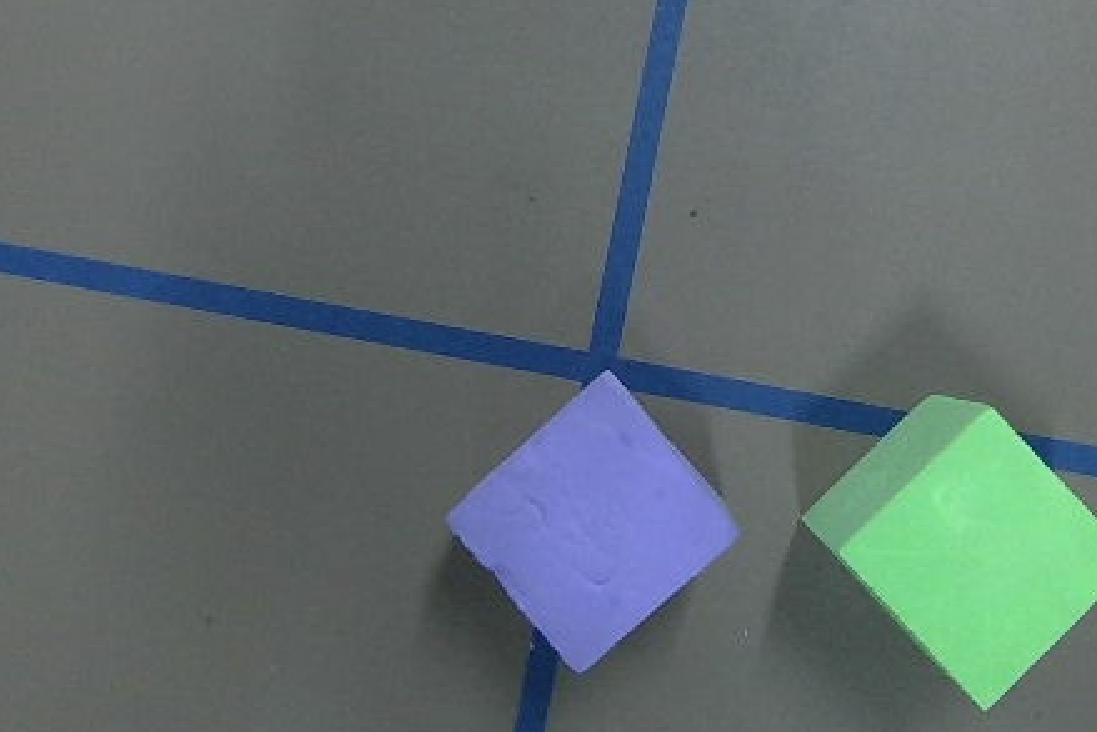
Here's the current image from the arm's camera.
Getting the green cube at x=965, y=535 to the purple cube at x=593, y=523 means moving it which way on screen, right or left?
left

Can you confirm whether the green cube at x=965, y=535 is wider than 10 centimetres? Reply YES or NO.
NO

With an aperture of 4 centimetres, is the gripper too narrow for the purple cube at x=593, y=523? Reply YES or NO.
YES

